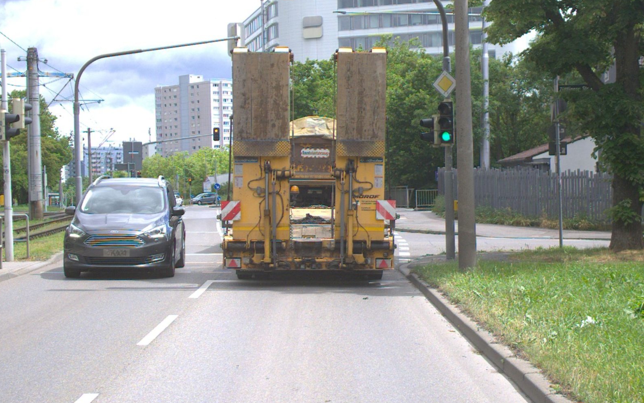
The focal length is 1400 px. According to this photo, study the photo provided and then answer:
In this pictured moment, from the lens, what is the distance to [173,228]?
75.4 feet

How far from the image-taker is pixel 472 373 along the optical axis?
11508 mm

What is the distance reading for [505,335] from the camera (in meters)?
13.0

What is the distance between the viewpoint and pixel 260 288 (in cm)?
2043

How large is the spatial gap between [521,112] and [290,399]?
66.3 m

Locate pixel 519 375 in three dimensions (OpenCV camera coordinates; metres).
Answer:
(1.55, 1.35, 10.95)

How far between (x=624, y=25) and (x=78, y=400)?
17862mm

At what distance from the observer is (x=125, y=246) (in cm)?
2264

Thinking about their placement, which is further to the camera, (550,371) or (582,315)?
(582,315)

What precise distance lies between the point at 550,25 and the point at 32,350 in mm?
13967

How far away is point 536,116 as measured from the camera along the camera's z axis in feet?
243

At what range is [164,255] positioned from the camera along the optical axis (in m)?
22.9

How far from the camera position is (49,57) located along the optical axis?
69.1m

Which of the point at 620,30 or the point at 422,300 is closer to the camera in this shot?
the point at 422,300

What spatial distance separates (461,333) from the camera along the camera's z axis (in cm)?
1455

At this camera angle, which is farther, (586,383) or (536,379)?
(536,379)

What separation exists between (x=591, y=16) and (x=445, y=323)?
12.0 meters

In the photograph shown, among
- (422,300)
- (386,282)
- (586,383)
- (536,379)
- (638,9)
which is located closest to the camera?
(586,383)

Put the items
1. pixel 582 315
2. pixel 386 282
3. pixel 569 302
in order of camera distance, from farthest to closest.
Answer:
pixel 386 282
pixel 569 302
pixel 582 315

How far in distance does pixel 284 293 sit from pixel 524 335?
762 centimetres

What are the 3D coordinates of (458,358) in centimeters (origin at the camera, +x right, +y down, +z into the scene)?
(122, 139, 1250)

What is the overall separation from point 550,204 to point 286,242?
96.7 feet

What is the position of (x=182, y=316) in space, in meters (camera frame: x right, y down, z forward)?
(-1.62, 1.32, 16.23)
